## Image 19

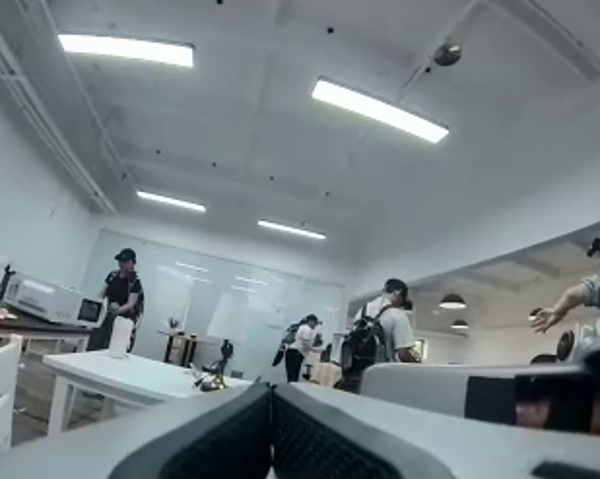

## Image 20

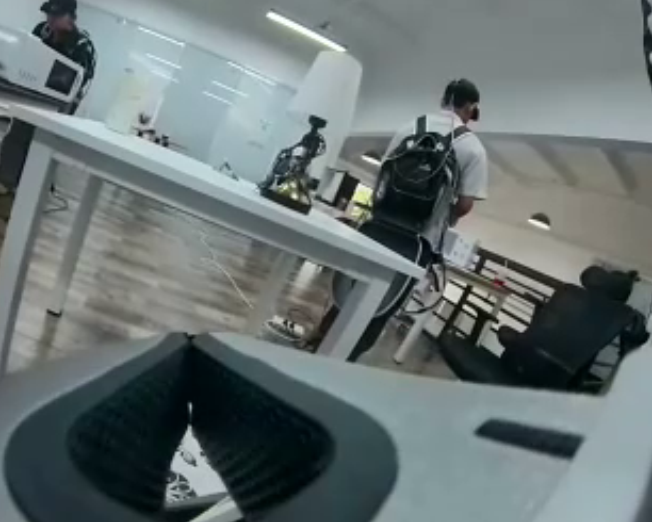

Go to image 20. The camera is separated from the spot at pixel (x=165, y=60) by 3.82 m.
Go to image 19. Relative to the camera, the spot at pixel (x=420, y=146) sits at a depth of 3.91 m.
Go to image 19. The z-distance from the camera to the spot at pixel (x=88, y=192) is 4.46 m.
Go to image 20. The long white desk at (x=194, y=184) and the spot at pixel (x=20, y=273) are 0.43 m apart.
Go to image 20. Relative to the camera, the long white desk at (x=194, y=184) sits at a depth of 0.51 m.
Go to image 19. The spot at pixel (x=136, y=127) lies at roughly 4.23 m from the camera.
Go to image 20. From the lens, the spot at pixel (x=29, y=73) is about 0.85 m away.
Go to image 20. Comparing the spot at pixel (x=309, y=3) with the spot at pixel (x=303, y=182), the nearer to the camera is the spot at pixel (x=303, y=182).
